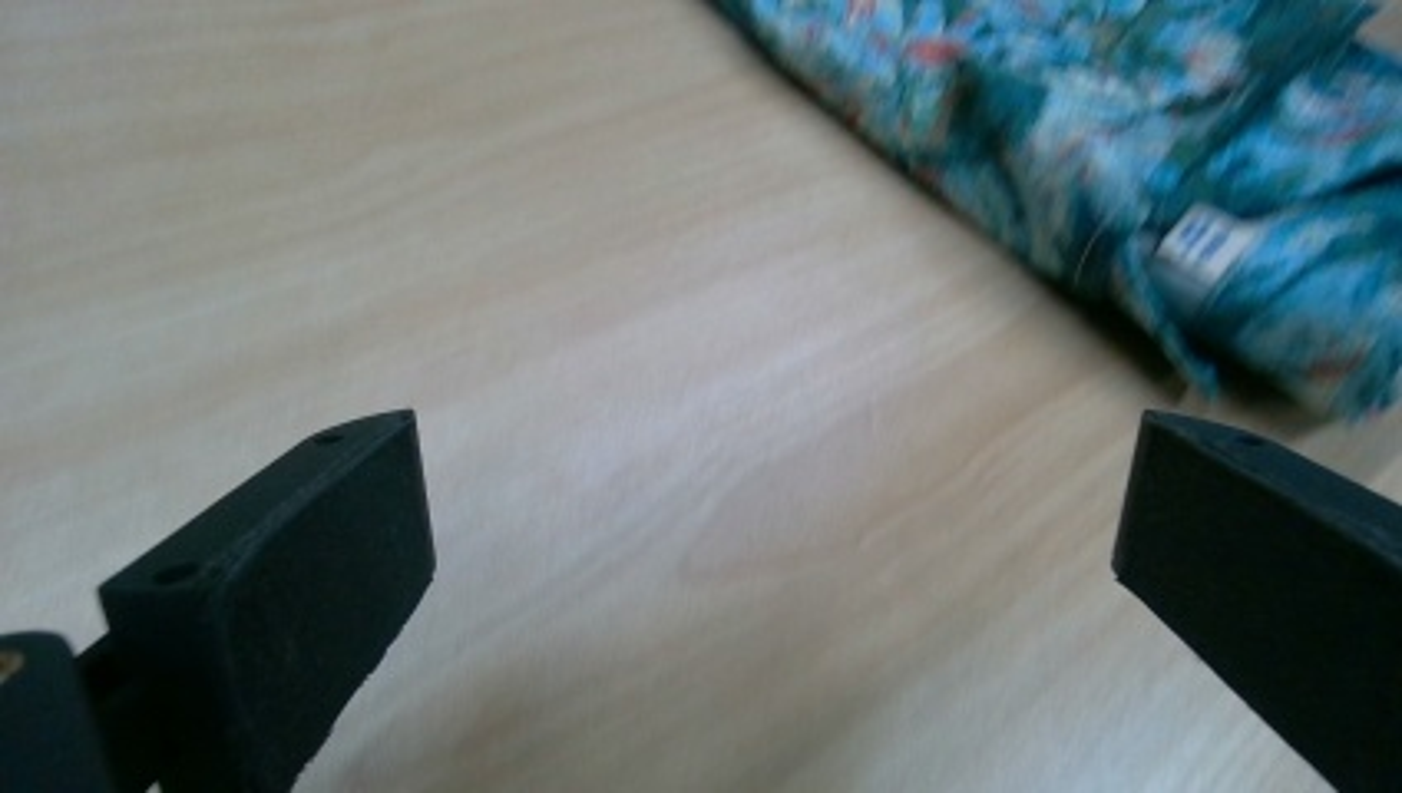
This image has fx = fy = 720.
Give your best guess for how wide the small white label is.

Best guess: 0.015 metres.

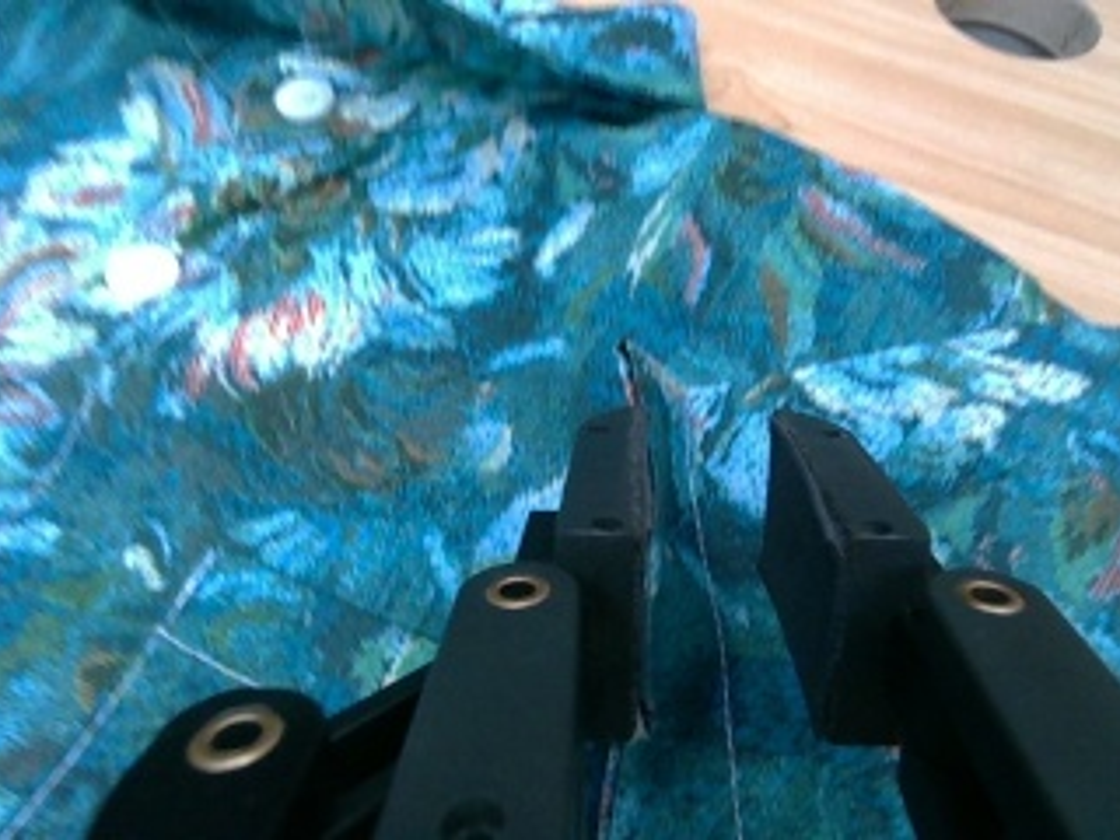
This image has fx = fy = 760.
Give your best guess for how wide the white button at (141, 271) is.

Best guess: 0.014 metres.

